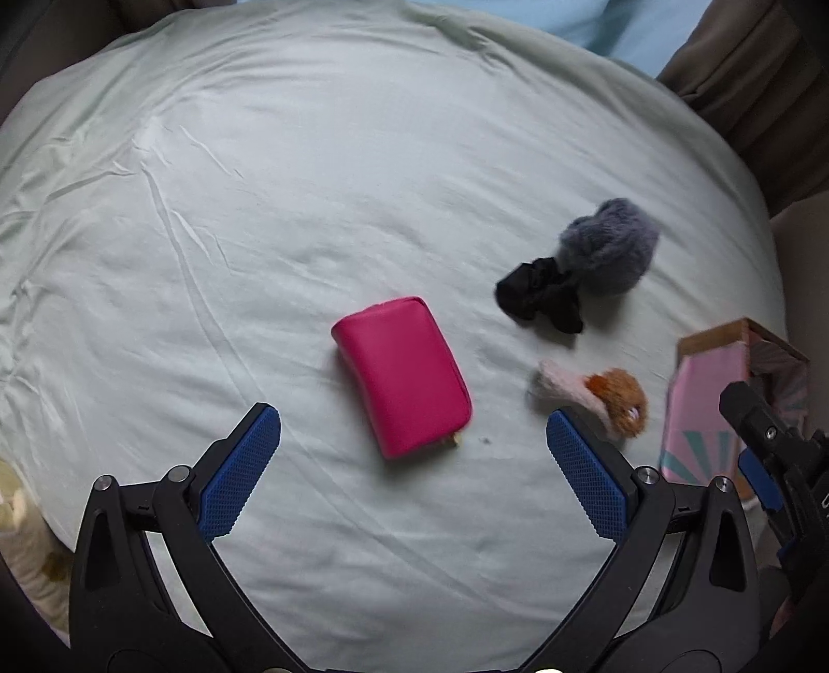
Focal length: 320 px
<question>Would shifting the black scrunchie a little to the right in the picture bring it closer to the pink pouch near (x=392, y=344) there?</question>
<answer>no</answer>
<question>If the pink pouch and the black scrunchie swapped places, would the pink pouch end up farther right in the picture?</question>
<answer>yes</answer>
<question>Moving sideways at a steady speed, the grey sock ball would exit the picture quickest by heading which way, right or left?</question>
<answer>right</answer>
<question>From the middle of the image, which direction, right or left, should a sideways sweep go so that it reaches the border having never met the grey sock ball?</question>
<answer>left</answer>
